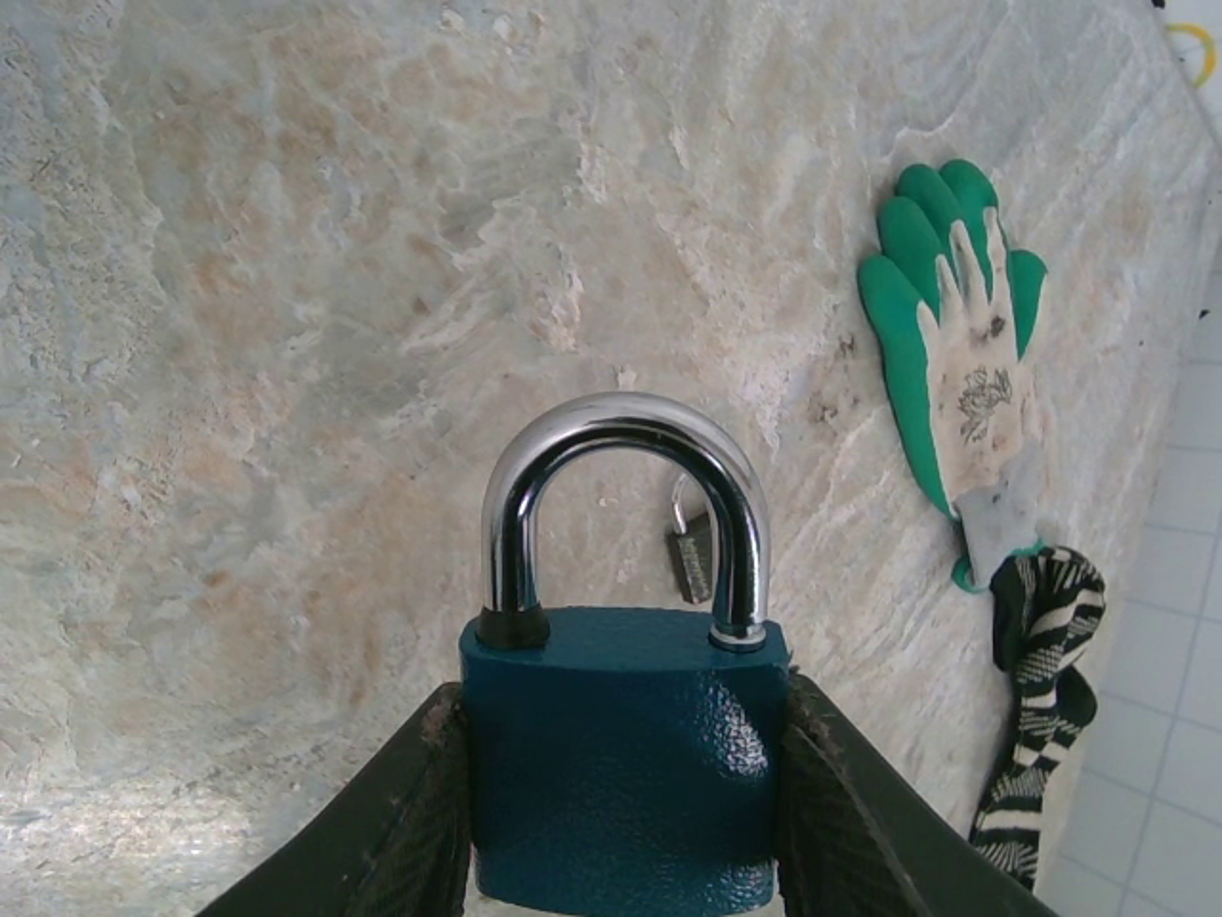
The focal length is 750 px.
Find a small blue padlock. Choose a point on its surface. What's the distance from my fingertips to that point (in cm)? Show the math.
Where the fingertips would meet: at (619, 720), depth ≈ 9.6 cm
Small blue padlock: at (625, 725), depth ≈ 8.3 cm
Forward = object depth - fingertip depth = 8.3 - 9.6 = -1.3 cm
Right of the fingertips ≈ 0.0 cm
Down from the fingertips ≈ -0.4 cm
Straight-line distance = sqrt(forward^2 + right^2 + down^2) = sqrt((-1.3)^2 + 0.0^2 + (-0.4)^2) = 1.4 cm
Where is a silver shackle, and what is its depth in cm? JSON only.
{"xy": [655, 425], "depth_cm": 8.0}
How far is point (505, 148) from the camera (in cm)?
23.0
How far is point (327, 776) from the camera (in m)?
0.219
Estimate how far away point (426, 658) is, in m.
0.234
